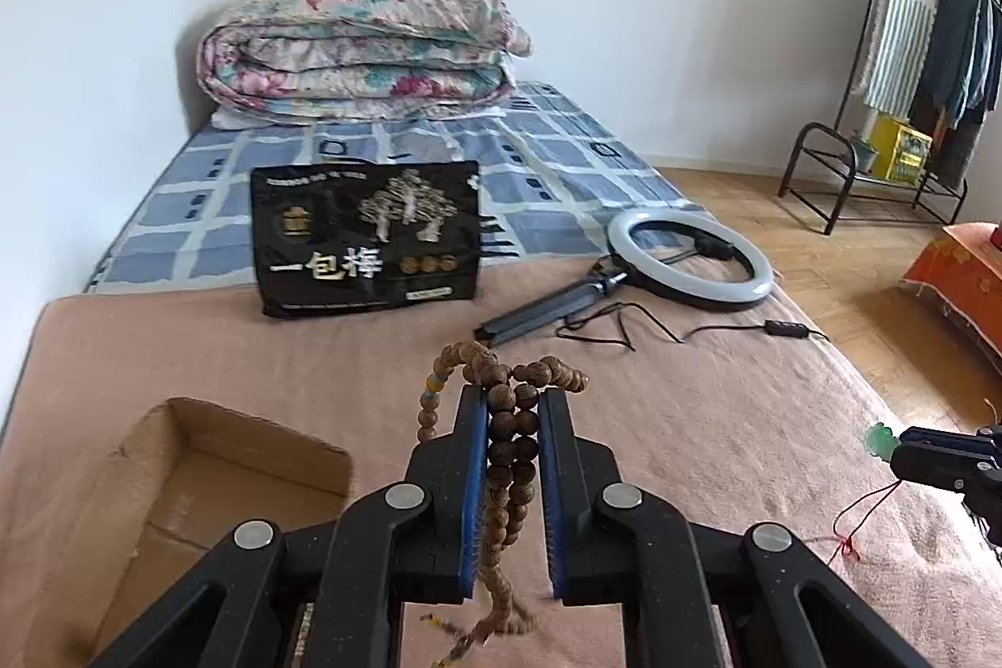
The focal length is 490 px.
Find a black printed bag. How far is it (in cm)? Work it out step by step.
Location: (369, 247)
Endpoints: (361, 160), (374, 310)
Span in the image = √((374 − 361)² + (310 − 160)²) = 151 px
Actual span ≈ 15.2 cm
Depth = focal length × actual span ÷ span in the image = 490 × 15.2 ÷ 151 = 49.3 cm
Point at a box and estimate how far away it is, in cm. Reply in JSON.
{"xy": [134, 522], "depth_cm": 24.3}
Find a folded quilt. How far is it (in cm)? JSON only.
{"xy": [356, 49], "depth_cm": 93.7}
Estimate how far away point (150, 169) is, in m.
0.708
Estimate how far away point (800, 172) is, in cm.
204.0
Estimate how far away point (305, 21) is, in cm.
83.5
